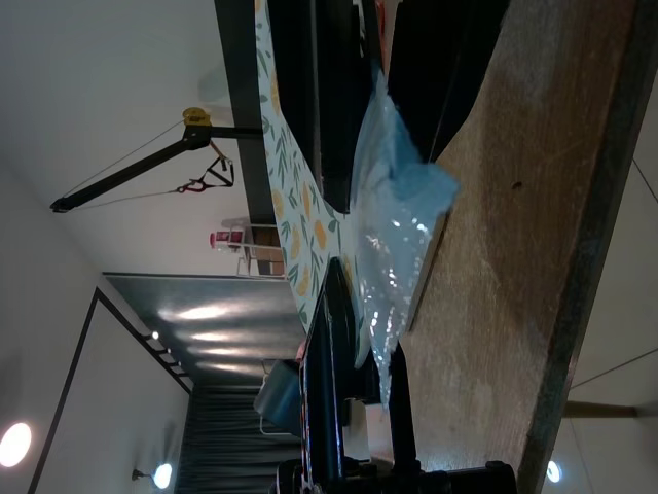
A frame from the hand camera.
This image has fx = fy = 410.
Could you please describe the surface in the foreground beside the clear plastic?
It is a worn brown wooden tabletop with a darker edge.

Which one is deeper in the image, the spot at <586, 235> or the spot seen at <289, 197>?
the spot seen at <289, 197>

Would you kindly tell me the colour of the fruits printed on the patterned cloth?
The printed fruits are yellow-orange.

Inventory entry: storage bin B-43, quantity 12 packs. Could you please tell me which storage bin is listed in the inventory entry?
The storage bin listed is B-43.

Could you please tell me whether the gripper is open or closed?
It appears to be open.

